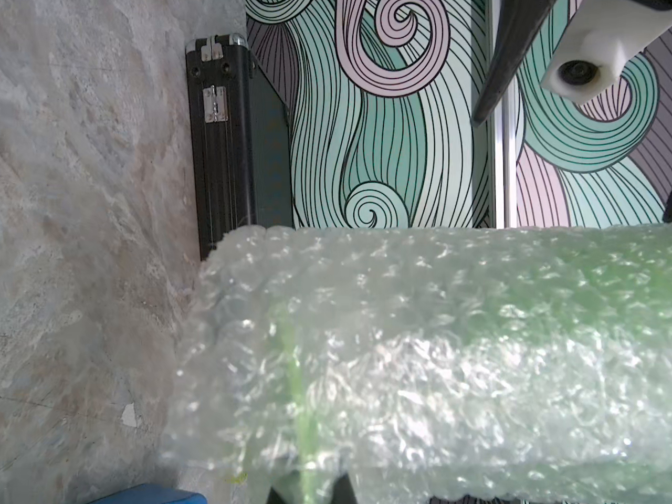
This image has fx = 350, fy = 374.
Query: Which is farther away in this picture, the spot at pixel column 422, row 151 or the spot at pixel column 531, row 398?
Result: The spot at pixel column 422, row 151.
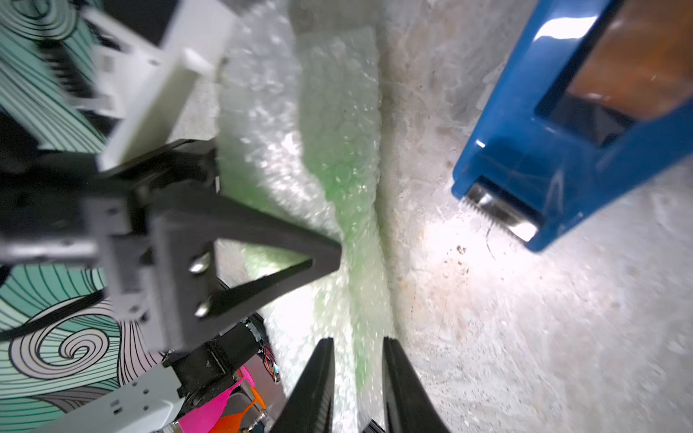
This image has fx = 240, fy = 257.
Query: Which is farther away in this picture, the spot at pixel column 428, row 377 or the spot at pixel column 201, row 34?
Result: The spot at pixel column 428, row 377.
